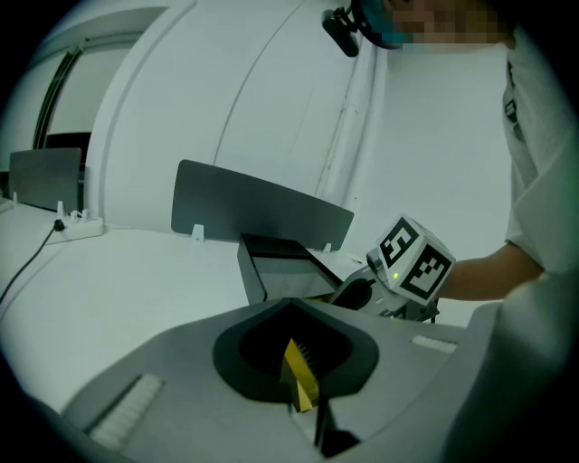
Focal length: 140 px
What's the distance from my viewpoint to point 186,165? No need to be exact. Depth: 13 inches.
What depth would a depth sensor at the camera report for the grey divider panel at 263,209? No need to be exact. Roughly 19 inches from the viewpoint.
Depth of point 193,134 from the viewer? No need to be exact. The depth is 15 inches.
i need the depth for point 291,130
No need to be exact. Roughly 21 inches from the viewpoint.
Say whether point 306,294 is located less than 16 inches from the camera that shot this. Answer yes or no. yes
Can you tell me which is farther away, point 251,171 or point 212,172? Point 251,171 is deeper.
